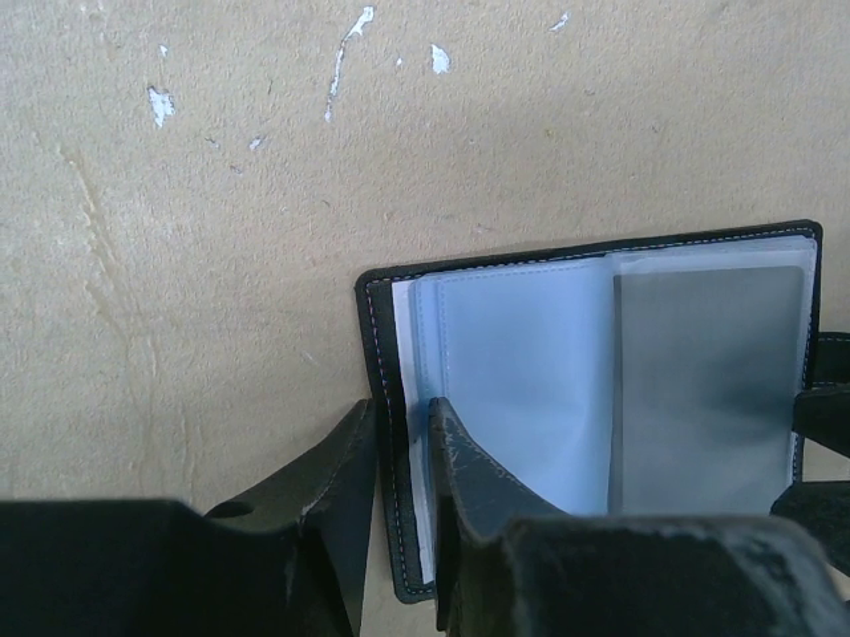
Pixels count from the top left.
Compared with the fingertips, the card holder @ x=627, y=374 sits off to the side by 7.0 cm to the right.
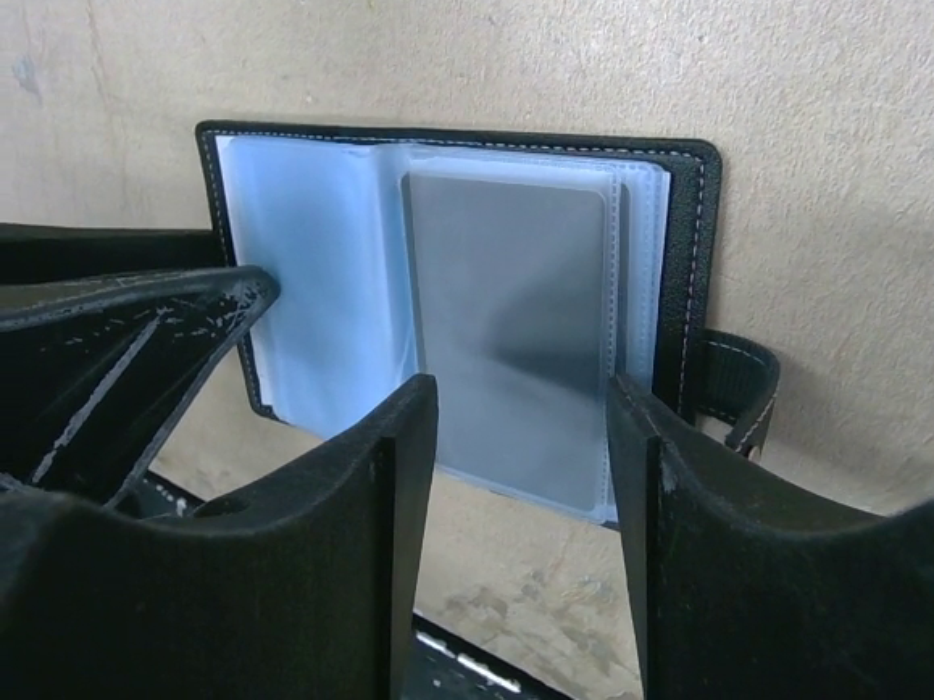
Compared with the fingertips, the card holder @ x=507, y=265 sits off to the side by 0.4 cm to the left.
